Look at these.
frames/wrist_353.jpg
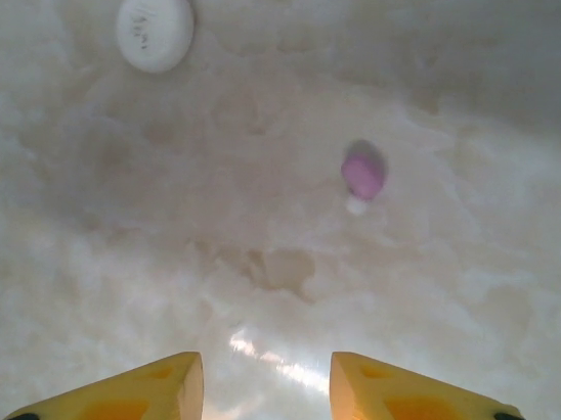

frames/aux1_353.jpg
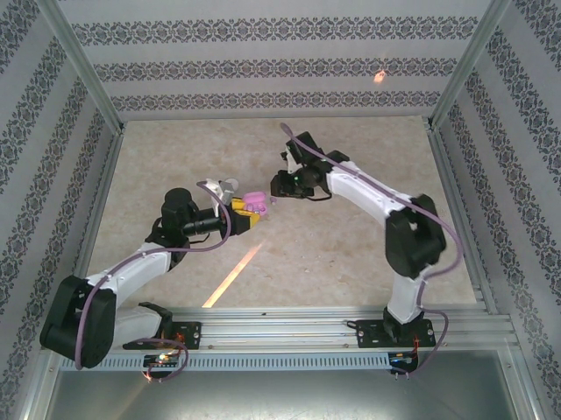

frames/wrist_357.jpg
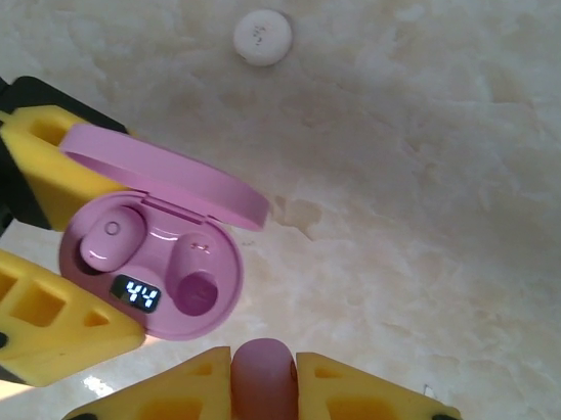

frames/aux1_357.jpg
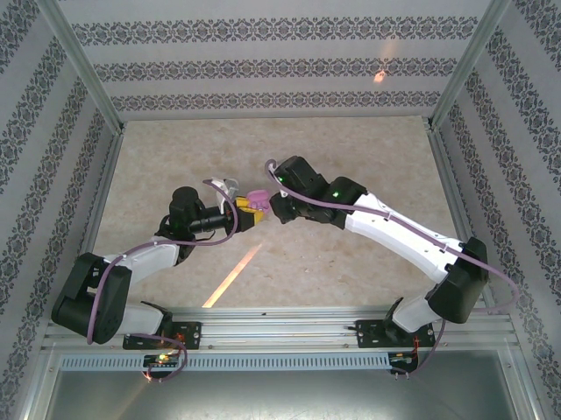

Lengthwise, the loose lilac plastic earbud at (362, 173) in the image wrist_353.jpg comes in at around 1 inch.
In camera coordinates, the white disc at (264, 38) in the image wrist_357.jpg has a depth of 13 inches.
